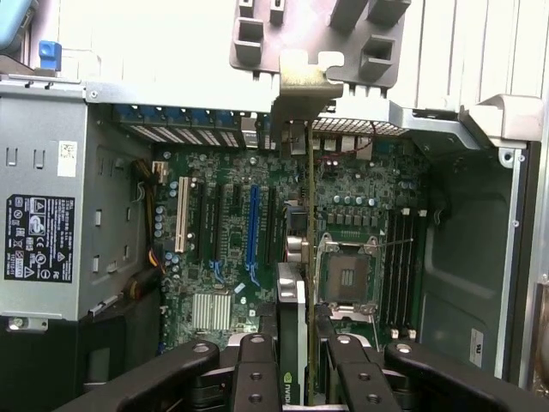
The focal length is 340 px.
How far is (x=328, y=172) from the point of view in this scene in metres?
0.397

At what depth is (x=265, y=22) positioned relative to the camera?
1.336 feet

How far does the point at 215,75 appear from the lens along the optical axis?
41.0 cm

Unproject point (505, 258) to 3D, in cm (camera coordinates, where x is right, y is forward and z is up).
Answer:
(17.8, 25.7, -3.7)

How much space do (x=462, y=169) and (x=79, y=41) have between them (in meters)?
0.463

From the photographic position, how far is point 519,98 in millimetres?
254

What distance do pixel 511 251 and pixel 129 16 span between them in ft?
1.548

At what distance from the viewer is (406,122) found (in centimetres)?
26.5

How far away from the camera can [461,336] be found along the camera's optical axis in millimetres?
322

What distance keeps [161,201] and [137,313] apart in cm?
13.3

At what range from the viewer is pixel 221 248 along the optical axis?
396 millimetres

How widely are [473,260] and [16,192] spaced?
1.266ft

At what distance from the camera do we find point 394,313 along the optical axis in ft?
1.319

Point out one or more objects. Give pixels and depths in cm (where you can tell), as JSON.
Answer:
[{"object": "gpu", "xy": [292, 310]}, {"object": "processor socket", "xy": [346, 279], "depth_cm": 40.0}]

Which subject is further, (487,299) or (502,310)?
(487,299)

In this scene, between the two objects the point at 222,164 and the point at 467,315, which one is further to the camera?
the point at 222,164

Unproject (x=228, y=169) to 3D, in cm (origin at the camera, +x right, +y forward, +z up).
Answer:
(-5.2, 39.5, 4.8)

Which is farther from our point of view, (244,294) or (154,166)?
(244,294)
